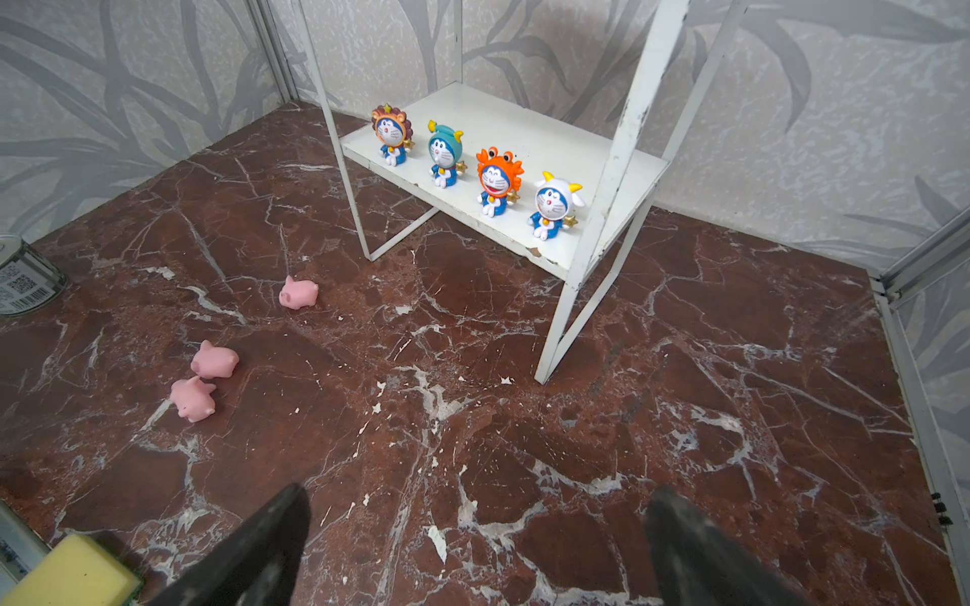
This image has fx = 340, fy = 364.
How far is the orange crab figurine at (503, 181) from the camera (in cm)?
26.5
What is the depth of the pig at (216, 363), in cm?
35.7
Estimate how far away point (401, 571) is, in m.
0.28
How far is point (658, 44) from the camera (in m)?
0.15
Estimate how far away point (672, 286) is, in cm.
47.4
